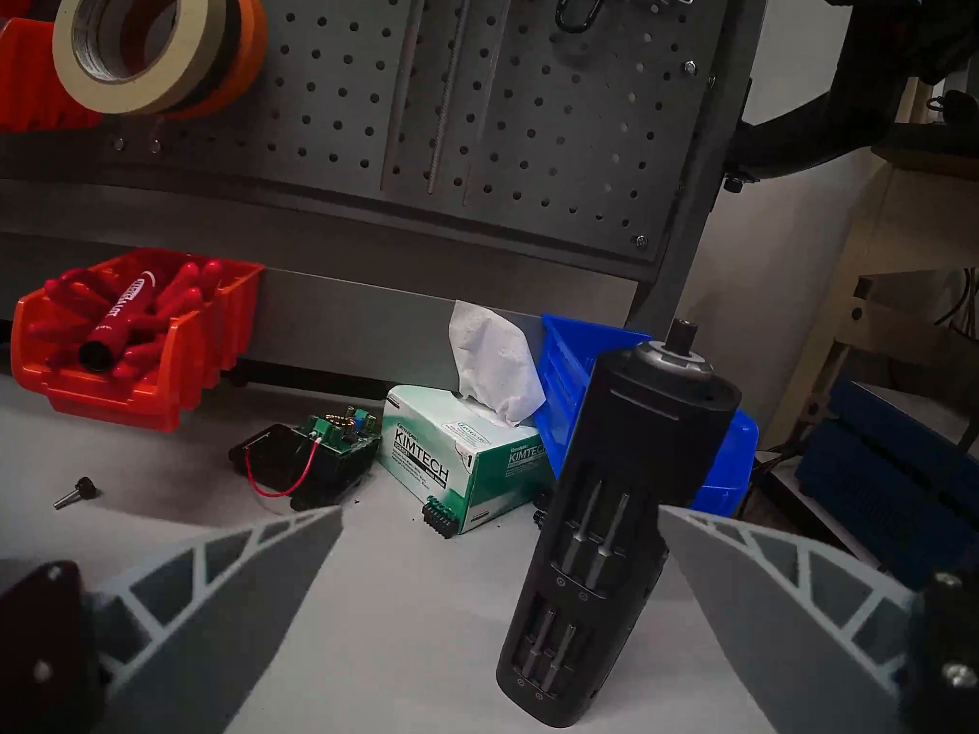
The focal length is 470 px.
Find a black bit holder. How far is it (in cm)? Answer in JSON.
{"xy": [613, 541], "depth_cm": 19.1}
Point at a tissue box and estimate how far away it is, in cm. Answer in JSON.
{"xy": [466, 454], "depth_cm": 34.0}
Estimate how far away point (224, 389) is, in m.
0.48
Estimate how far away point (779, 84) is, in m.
0.45
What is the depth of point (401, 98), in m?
0.33
